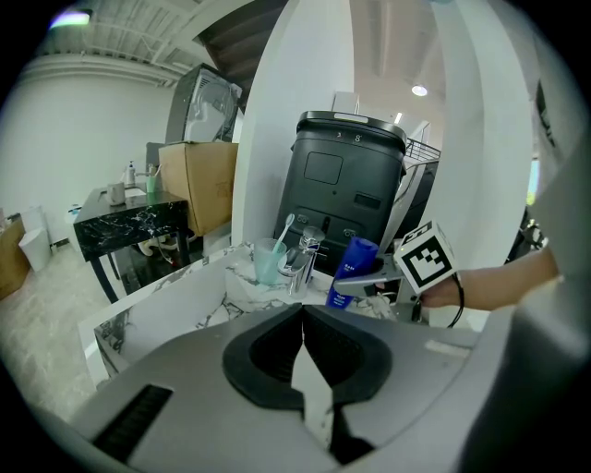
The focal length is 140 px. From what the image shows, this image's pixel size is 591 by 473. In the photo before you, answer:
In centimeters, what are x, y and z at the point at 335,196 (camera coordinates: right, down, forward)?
(16.6, -16.9, 57.9)

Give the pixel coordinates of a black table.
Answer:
(128, 216)

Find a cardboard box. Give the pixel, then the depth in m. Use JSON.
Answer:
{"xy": [199, 181], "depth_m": 0.548}

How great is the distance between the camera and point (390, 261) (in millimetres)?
218

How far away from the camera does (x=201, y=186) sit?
567 millimetres

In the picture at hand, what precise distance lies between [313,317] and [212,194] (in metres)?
0.755

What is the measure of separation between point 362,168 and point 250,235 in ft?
2.249

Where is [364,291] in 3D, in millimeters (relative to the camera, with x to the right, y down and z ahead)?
(108, 91, 204)

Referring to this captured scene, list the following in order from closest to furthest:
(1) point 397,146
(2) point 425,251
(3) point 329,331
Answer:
(3) point 329,331 < (2) point 425,251 < (1) point 397,146

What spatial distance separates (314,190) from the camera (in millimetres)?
608

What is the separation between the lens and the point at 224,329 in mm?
62

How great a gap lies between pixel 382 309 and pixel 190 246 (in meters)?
1.555

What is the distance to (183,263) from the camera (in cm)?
67.3

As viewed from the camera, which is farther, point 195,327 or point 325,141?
point 325,141

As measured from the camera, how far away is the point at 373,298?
30.3cm

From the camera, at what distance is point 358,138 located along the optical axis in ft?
1.570

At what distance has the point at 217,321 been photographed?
320mm

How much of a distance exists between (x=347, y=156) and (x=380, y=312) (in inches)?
22.16

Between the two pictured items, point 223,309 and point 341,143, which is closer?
point 223,309
